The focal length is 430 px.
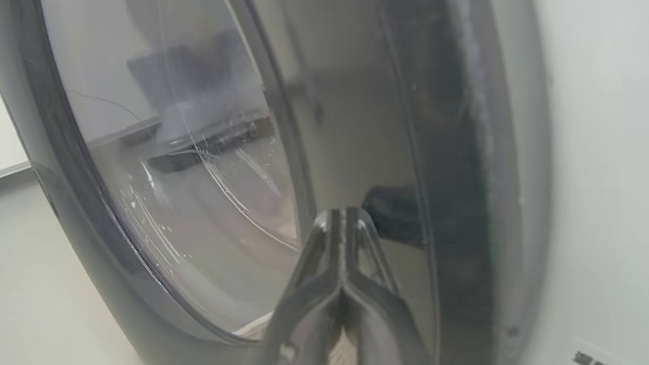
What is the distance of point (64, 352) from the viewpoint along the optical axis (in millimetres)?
690

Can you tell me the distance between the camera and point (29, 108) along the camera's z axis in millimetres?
341

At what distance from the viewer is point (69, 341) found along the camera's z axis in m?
0.707

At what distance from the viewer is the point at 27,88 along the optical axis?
1.079 feet

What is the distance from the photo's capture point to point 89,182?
0.369 m

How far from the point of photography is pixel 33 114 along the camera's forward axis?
34.3 centimetres

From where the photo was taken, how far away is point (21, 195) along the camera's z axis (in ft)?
3.500

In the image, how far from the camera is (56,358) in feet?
2.228
